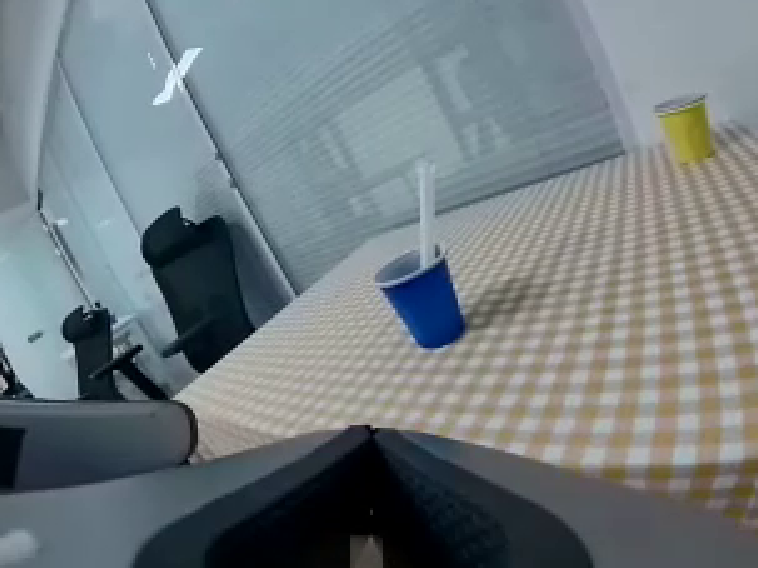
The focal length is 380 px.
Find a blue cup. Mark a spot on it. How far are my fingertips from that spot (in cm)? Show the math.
Where the fingertips would meet: at (351, 426), depth ≈ 10.7 cm
Blue cup: at (421, 296), depth ≈ 30.6 cm
Forward = object depth − fingertip depth = 30.6 − 10.7 = 19.9 cm
Right of the fingertips ≈ 4.5 cm
Down from the fingertips ≈ -1.4 cm
Distance = √(forward² + right² + down²) = √(19.9² + 4.5² + (-1.4)²) = 20.5 cm
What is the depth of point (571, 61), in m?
0.583
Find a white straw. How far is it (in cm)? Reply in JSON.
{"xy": [421, 171], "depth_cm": 34.4}
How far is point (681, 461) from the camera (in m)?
0.127
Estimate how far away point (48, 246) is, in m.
3.726
